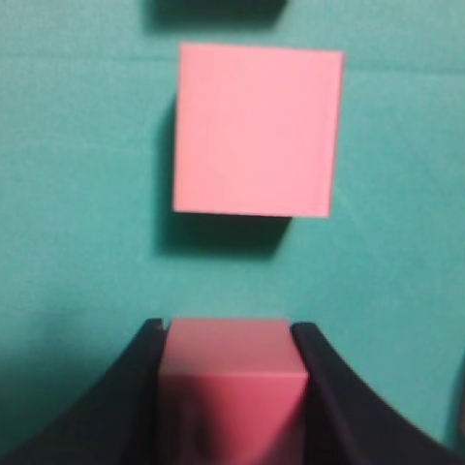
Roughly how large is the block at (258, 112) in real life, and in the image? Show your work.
True span: about 3.0 cm
Edge pixels: (253, 214), (262, 47)
Span in the image = sqrt((262 - 253)^2 + (214 - 47)^2) = 167 px
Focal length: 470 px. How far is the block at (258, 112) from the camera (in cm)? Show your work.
Depth = focal length * true span / span in the image = 470 * 3.0 / 167 = 8.4 cm
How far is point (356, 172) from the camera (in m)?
0.118
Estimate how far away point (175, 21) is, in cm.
11.2
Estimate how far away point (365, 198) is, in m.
0.120
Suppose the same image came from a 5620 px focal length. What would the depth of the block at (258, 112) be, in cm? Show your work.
Depth = focal length * true span / span in the image = 5620 * 3.0 / 167 = 101.0 cm
